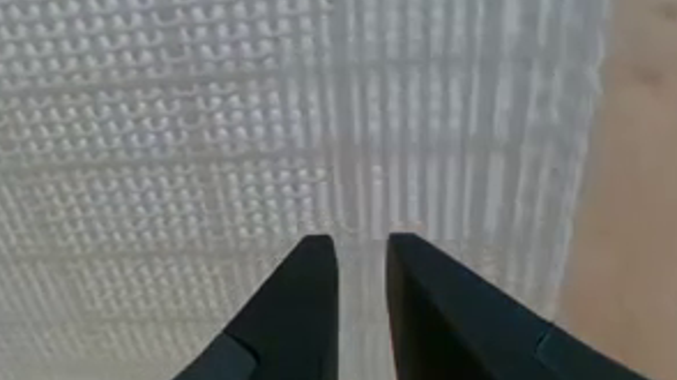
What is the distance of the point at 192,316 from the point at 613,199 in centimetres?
20.6

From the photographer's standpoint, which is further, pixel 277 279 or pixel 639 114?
pixel 639 114

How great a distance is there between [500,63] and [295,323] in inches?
2.97

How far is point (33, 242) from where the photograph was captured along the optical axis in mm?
172

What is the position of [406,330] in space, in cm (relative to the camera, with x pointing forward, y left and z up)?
(9.5, -0.8, -1.7)

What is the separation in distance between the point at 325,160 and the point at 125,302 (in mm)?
69

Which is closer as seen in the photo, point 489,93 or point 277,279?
point 277,279

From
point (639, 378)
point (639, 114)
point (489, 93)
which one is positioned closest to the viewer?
point (639, 378)

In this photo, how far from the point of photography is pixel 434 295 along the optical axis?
8.5 centimetres

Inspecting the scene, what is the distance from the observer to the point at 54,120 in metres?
0.148

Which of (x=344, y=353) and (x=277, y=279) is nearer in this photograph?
(x=277, y=279)

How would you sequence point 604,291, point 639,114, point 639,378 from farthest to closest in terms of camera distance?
point 639,114 > point 604,291 > point 639,378

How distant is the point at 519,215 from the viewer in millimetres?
159

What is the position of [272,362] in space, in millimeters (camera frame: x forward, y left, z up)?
(69, 6, -16)

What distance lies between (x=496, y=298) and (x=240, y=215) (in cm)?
8.6

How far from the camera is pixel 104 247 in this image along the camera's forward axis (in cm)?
17.2

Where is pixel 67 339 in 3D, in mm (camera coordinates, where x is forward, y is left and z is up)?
(196, 72, -40)

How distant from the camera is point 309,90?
141mm

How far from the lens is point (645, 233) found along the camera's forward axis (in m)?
0.305

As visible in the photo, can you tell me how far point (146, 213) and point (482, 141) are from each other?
2.90 inches

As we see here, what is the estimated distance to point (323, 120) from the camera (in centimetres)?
14.5

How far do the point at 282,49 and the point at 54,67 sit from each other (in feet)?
0.147

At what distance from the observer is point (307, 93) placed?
14.1 cm
